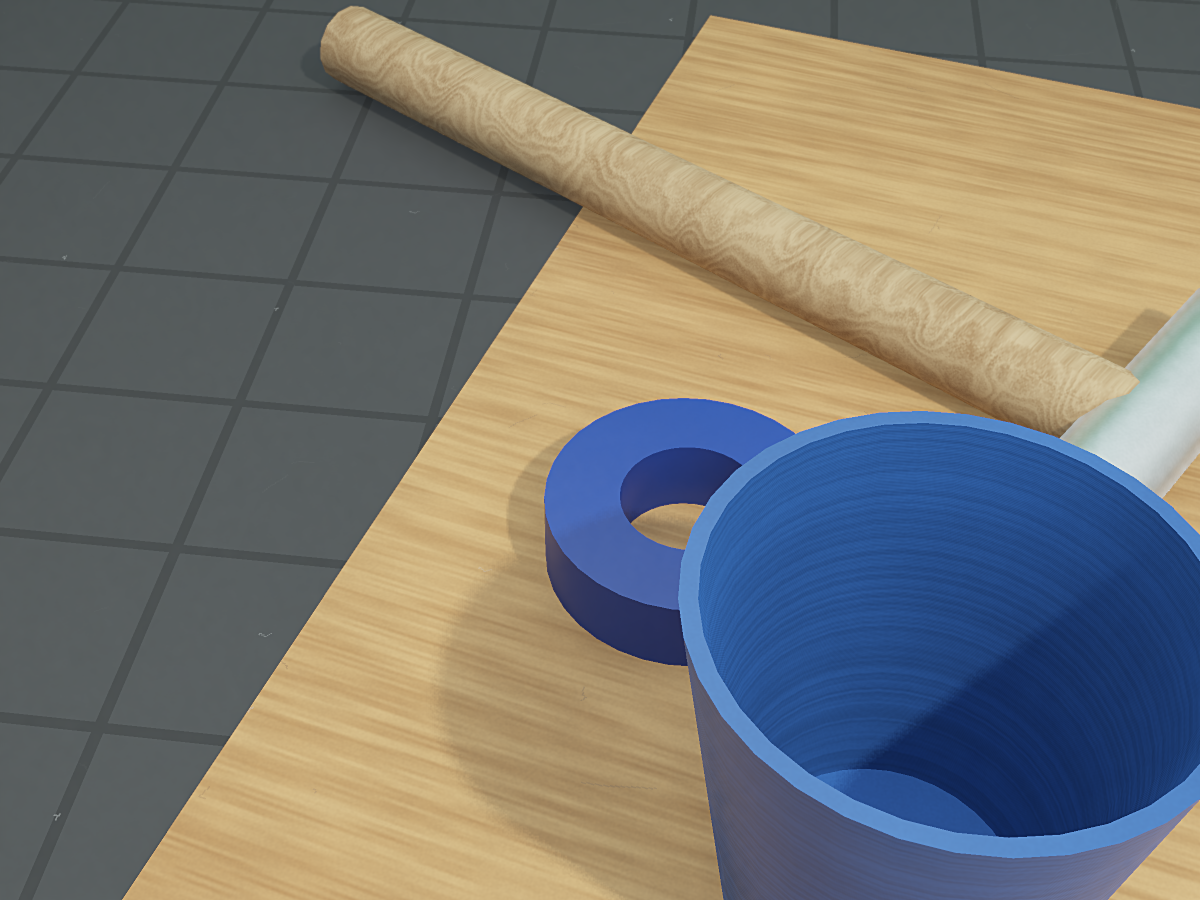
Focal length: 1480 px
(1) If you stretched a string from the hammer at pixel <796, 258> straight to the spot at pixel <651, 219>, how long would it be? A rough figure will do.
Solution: Approximately 5 cm
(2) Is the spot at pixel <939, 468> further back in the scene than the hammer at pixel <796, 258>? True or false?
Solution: False
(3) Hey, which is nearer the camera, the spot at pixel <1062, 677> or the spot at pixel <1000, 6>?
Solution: The spot at pixel <1062, 677>
